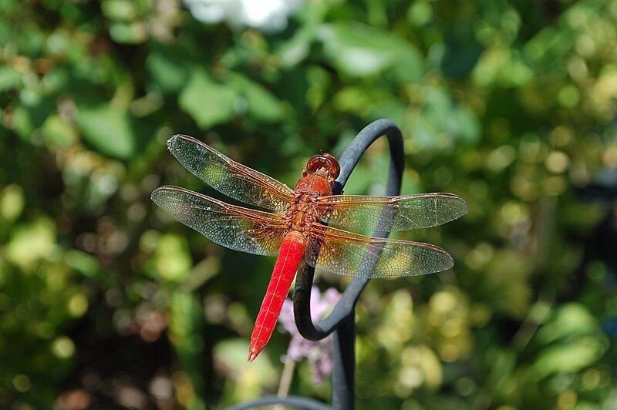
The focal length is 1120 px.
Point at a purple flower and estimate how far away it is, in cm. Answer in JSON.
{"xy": [307, 346], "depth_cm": 33.6}
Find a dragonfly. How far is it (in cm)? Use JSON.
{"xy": [304, 223], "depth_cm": 29.3}
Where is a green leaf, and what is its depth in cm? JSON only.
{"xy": [369, 52], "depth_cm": 45.2}
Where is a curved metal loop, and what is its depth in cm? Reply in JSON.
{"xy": [338, 186], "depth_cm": 28.8}
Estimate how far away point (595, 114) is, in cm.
58.6
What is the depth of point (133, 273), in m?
0.59
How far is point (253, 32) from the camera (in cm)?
47.2
